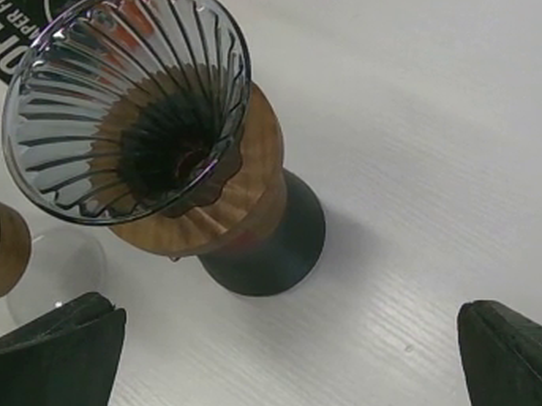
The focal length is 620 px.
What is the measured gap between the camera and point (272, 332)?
408mm

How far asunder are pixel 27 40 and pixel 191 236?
27.0 centimetres

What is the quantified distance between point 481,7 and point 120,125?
283mm

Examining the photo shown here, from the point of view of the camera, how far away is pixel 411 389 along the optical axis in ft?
1.22

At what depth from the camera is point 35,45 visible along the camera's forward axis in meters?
0.27

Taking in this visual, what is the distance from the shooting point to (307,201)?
0.41 m

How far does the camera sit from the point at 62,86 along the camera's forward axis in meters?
0.28

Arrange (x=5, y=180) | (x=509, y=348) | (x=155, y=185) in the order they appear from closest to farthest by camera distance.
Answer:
(x=509, y=348)
(x=155, y=185)
(x=5, y=180)

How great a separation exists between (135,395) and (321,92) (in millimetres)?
251

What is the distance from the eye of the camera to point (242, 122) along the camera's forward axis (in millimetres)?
235

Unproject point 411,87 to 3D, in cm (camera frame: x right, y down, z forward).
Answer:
(10.0, -8.1, 43.9)

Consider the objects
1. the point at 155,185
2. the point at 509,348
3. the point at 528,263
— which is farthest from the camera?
the point at 528,263

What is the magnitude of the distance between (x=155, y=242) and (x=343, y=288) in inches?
6.18

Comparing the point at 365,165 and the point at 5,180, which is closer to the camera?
the point at 365,165

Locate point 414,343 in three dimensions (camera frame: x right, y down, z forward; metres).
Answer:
(0.090, 0.088, 0.380)

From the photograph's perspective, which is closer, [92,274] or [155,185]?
[155,185]

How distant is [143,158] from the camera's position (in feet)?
1.02

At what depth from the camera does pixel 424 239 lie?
0.40m

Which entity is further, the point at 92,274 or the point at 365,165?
the point at 92,274

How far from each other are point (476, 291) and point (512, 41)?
180 mm

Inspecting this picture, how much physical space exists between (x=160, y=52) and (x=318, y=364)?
8.51 inches

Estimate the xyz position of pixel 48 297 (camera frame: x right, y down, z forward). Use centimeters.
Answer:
(-16.5, 7.1, 46.3)

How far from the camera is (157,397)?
0.41m
